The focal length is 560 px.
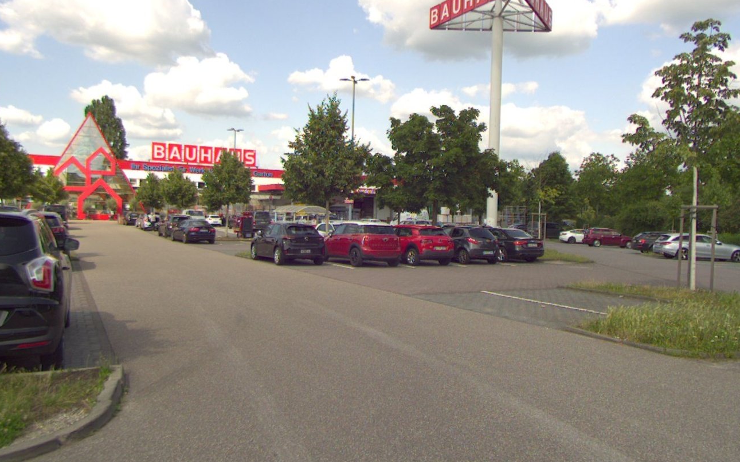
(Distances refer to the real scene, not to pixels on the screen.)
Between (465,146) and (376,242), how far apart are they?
806 centimetres

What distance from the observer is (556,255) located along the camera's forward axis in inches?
997

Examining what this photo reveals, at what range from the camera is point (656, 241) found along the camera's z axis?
32.8 meters

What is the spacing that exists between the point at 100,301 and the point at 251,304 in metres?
2.72

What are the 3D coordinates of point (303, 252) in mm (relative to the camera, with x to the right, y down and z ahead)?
(-2294, 718, 19422)

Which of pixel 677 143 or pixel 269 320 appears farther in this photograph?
pixel 677 143

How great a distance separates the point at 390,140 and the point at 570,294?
58.6 feet

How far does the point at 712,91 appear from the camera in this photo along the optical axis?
1215cm

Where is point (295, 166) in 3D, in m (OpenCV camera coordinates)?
(-3.13, -2.59, 23.56)

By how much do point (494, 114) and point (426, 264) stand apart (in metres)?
32.5

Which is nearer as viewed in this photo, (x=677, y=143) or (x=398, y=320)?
(x=398, y=320)

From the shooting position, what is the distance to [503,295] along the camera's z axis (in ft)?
39.4

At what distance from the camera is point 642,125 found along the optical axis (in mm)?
12933

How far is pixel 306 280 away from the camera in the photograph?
13.2 metres

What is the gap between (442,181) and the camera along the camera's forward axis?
83.4 ft

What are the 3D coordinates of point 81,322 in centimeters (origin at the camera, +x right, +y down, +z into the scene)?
(-405, 124, 779)

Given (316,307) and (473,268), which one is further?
(473,268)

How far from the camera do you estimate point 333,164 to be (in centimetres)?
2384

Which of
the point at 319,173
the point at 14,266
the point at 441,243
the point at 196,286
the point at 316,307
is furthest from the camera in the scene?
the point at 319,173

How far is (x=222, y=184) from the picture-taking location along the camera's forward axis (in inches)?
1531

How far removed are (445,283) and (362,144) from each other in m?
11.9

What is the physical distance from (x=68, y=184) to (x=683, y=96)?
8047 cm

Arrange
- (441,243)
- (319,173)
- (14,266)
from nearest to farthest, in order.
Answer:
(14,266) < (441,243) < (319,173)
